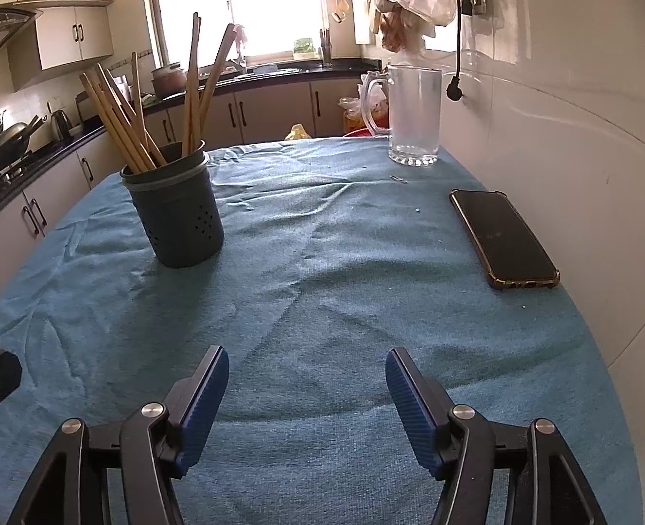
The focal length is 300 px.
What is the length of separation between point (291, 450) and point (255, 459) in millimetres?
21

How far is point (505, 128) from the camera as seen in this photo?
1.377ft

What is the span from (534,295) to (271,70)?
161.4 cm

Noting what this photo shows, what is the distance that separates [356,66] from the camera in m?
1.294

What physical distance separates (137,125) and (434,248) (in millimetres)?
308

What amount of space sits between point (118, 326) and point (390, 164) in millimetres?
401

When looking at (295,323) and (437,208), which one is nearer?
(295,323)

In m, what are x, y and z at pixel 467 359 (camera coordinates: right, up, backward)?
(0.096, -0.063, -0.174)

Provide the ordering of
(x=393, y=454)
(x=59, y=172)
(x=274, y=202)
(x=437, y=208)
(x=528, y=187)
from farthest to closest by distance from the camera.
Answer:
(x=59, y=172) > (x=528, y=187) > (x=274, y=202) > (x=437, y=208) > (x=393, y=454)

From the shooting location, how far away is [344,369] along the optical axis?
177 mm

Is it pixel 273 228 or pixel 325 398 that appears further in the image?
pixel 273 228

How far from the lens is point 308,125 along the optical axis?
1.353 metres

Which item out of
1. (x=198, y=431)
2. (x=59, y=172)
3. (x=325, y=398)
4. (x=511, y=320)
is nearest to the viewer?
(x=198, y=431)

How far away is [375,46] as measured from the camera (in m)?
1.175

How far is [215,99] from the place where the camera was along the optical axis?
4.047 feet

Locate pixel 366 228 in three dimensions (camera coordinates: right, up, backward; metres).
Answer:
(0.043, 0.033, -0.292)

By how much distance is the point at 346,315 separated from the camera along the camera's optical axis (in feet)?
0.692

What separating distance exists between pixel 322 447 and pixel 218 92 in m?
1.499

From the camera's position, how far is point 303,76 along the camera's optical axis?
3.928 ft

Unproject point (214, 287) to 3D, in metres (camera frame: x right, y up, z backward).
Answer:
(-0.091, -0.021, -0.240)

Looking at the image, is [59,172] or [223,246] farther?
[59,172]

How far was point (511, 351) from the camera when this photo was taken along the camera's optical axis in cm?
17.2

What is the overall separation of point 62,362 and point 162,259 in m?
0.141
